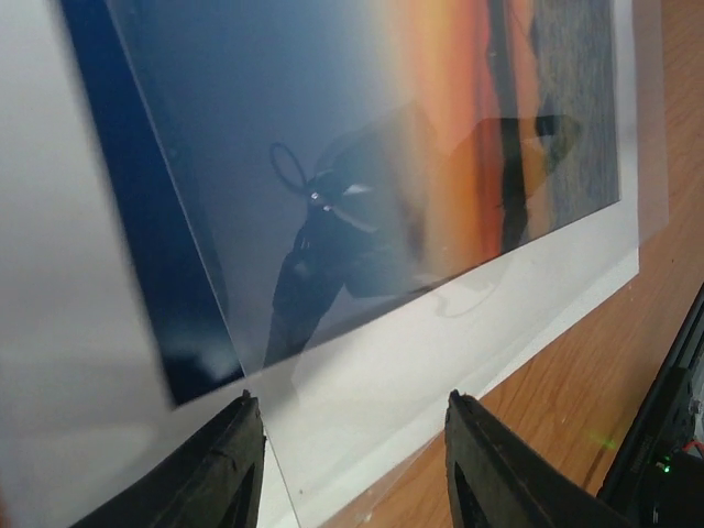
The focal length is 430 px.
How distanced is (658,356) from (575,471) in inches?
5.64

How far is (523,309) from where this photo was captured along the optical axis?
0.190 m

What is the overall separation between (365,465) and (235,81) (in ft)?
0.384

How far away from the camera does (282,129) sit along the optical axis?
10.9 centimetres

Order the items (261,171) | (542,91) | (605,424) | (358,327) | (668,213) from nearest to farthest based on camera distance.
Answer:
(261,171) < (358,327) < (542,91) < (605,424) < (668,213)

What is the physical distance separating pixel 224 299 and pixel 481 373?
11.5 cm

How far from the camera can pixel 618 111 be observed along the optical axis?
0.792 feet

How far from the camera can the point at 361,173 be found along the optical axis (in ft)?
0.414

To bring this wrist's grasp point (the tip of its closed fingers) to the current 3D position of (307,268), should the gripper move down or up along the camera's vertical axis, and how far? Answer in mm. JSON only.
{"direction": "up", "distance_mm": 34}

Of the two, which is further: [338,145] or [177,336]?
[338,145]

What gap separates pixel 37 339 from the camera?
3.17 inches

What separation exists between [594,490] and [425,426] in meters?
0.180

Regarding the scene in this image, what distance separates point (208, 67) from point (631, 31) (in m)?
0.262

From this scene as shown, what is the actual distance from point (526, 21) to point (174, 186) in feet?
0.527

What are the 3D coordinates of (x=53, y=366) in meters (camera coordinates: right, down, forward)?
(-0.057, 0.020, 0.082)

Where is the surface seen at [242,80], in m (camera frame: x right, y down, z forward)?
(-0.025, -0.044, 0.102)

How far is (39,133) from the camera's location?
0.078 m

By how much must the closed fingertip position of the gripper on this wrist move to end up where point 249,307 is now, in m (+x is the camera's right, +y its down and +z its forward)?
(-0.026, -0.024, 0.012)

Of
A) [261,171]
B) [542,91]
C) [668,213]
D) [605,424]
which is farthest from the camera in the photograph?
[668,213]

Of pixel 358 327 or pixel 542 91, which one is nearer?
pixel 358 327

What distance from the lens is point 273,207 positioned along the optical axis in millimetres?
109

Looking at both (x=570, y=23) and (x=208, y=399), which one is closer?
(x=208, y=399)

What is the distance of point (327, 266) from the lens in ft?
0.396

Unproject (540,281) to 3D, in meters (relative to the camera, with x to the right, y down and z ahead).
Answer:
(0.088, 0.007, 0.197)

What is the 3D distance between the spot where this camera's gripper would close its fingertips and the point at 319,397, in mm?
30

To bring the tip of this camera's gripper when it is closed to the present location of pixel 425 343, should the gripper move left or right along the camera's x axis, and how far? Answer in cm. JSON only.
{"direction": "right", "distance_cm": 2.5}

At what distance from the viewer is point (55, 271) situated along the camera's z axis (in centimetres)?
8.2
